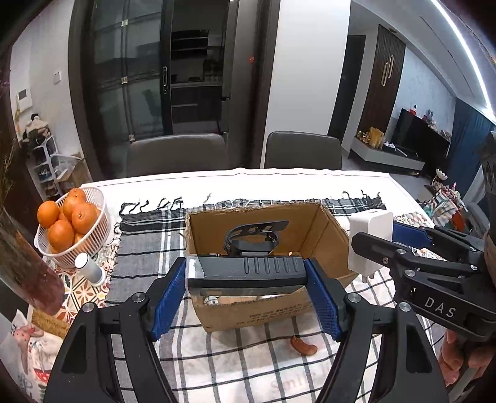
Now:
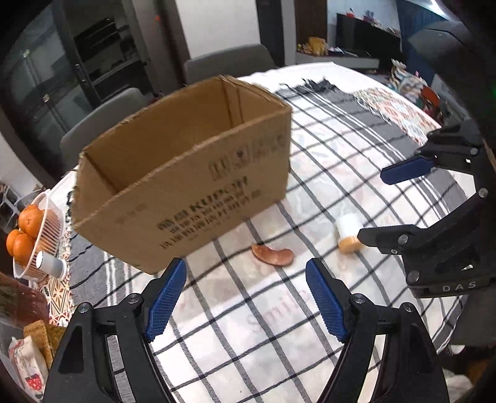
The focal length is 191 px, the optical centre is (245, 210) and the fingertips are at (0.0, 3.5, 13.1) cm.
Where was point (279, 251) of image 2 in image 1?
[308, 344]
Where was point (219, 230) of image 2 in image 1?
[272, 319]
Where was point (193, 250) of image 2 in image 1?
[247, 325]
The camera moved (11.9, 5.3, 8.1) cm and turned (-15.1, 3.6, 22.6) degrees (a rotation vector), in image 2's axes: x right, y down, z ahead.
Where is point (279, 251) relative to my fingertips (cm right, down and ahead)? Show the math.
Same point in image 1: (308, 344)
Lens distortion: too large to triangulate
Depth ≈ 23.5 cm
Right of the camera = (x − centre x) × depth / focal length = (279 − 245) × 23.5 / 191 = 4.2 cm
Down from the camera = (y − centre y) × depth / focal length = (251 − 210) × 23.5 / 191 = 5.0 cm
From the fingertips = (right, down, depth) − fingertips = (4.2, 5.0, 23.5) − (0.0, 3.5, 13.1) = (4.2, 1.5, 10.4) cm
Between the fingers? no
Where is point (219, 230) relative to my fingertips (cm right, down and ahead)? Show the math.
Same point in image 1: (272, 319)
Lens distortion: too large to triangulate
Depth ≈ 24.9 cm
Right of the camera = (x − centre x) × depth / focal length = (219 − 245) × 24.9 / 191 = -3.4 cm
Down from the camera = (y − centre y) × depth / focal length = (230 − 210) × 24.9 / 191 = 2.6 cm
From the fingertips = (right, down, depth) − fingertips = (-3.4, 2.6, 24.9) − (0.0, 3.5, 13.1) = (-3.4, -0.9, 11.8) cm
Between the fingers? no
